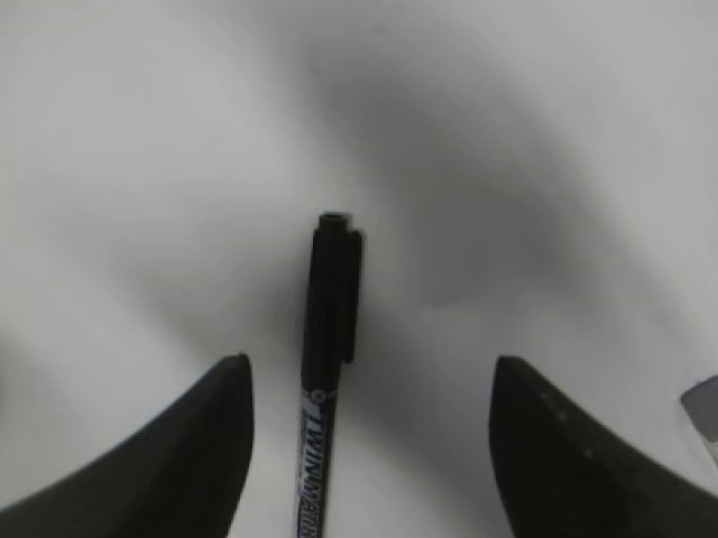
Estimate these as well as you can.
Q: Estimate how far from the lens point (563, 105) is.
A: 5.7 inches
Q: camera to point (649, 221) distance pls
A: 6.0 inches
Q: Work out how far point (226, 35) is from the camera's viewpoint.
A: 5.3 inches
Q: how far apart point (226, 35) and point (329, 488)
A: 5.3 inches
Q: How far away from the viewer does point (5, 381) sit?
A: 6.2 inches
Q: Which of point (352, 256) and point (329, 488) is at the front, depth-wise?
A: point (352, 256)
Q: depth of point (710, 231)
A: 6.1 inches
